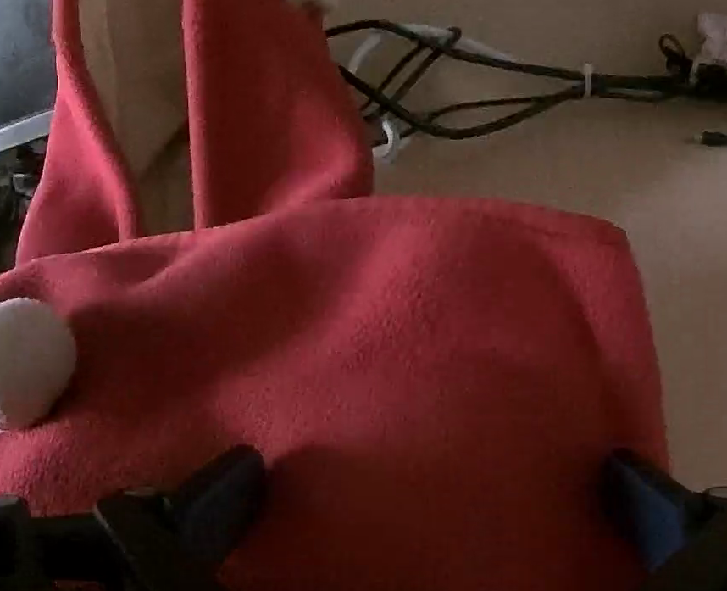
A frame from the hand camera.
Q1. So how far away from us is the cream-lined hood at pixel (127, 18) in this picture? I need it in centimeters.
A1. 26.1 cm.

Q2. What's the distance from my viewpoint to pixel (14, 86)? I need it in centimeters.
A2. 34.7 cm.

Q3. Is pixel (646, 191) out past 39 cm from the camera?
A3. No.

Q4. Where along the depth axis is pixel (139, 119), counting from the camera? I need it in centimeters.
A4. 28.2 cm.

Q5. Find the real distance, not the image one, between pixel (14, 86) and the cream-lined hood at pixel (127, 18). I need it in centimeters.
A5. 14.3 cm.

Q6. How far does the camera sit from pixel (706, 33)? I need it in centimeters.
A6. 36.1 cm.

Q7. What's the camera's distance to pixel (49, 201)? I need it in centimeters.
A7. 29.0 cm.

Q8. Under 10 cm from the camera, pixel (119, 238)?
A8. No.

